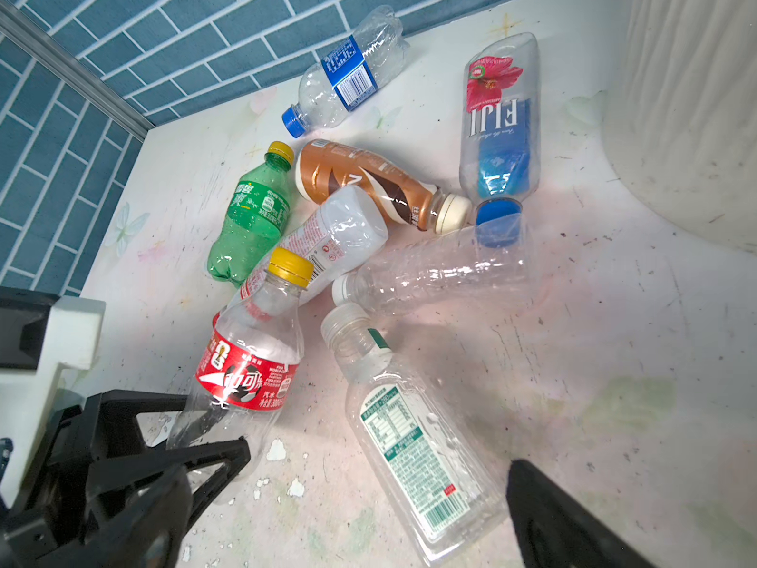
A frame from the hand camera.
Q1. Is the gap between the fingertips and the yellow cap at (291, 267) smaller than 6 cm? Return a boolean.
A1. false

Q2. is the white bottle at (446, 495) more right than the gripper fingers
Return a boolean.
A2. true

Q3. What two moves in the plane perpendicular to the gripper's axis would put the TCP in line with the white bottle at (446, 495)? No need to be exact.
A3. right: 2 in; down: 3 in

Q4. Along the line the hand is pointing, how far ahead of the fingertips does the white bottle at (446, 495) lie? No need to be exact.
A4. 2 in

